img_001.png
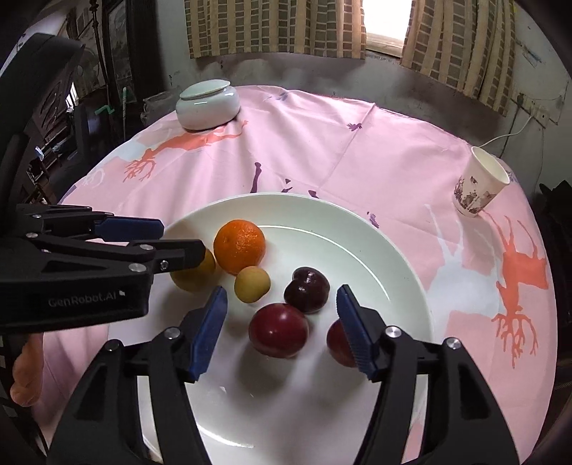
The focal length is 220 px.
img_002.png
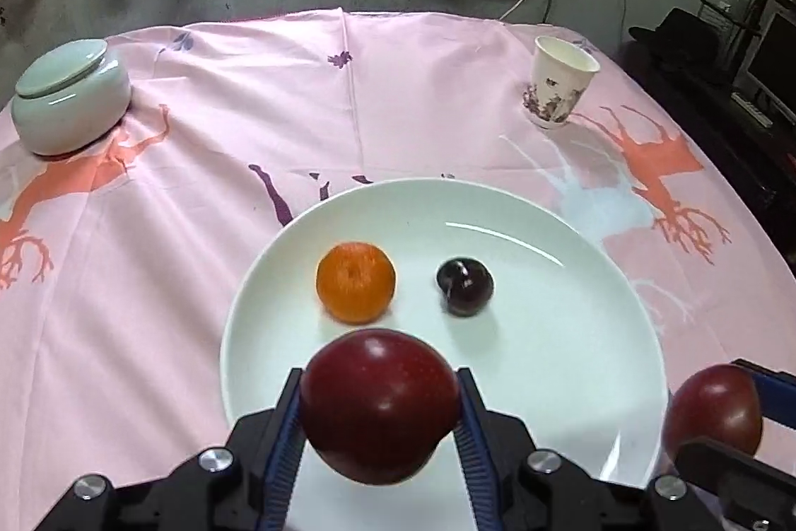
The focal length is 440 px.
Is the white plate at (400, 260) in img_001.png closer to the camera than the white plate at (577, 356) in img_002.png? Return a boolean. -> True
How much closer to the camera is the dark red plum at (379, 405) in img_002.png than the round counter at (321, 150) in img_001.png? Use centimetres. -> 22.4 cm.
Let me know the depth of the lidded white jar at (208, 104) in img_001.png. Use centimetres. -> 34.8 cm.
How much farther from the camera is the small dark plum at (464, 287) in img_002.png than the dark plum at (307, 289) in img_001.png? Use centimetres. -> 9.8 cm.
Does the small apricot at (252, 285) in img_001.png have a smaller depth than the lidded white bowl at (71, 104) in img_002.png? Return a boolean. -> True
